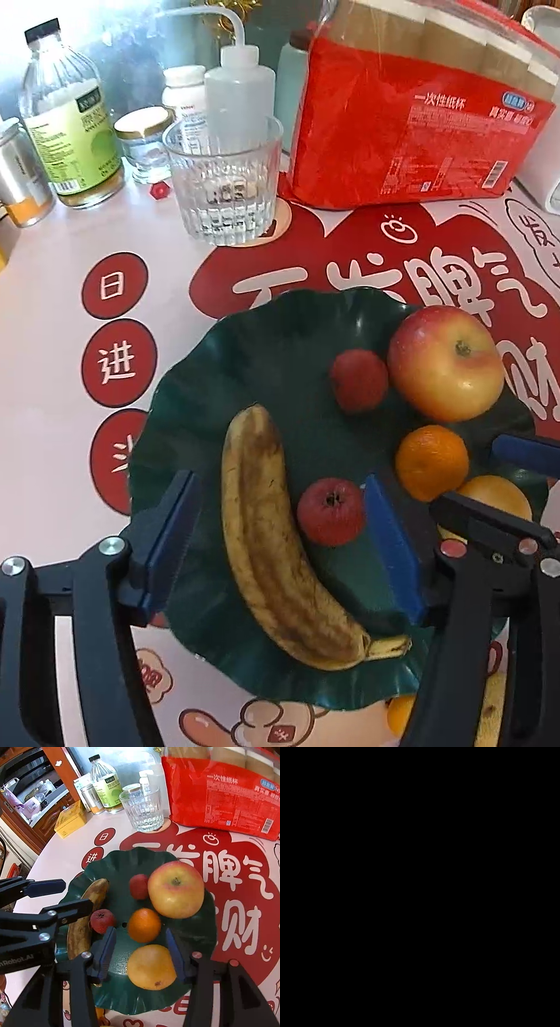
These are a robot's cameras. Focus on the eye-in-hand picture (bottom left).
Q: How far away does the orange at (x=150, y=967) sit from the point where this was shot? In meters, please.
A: 0.103 m.
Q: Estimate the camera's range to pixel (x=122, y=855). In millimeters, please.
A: Its depth is about 214 mm.
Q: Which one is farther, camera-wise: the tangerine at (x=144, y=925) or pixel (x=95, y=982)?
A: The tangerine at (x=144, y=925) sits farther back.
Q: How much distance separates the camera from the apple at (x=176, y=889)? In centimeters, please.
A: It's 12.5 cm away.
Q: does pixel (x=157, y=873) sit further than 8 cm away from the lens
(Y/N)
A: Y
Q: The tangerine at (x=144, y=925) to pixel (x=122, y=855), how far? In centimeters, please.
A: ~12.7 cm
